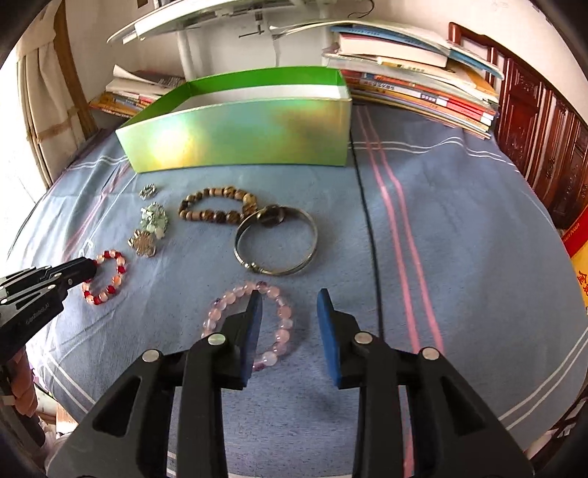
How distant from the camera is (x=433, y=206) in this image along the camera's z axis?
17.7 centimetres

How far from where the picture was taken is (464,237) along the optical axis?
0.155 meters

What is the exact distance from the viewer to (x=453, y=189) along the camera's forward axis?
0.623 ft

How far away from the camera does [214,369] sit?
0.064 meters

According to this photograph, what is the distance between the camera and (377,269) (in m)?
0.145

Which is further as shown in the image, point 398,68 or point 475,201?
point 398,68

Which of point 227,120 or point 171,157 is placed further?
point 171,157

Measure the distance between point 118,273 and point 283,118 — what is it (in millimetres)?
202

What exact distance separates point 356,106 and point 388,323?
1.104ft

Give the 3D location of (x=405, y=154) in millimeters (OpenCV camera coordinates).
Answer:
(138, -101, 232)

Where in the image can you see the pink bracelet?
[284, 312]

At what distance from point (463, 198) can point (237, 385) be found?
0.817 ft

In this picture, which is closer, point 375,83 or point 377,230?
point 377,230

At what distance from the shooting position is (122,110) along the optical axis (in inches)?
16.18

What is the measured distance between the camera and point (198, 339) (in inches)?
4.84

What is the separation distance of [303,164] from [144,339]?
0.697 ft

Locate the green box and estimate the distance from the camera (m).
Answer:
(239, 132), 0.200 m

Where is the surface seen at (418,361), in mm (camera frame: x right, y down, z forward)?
(45, 43, 62)

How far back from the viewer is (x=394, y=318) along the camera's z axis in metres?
0.123
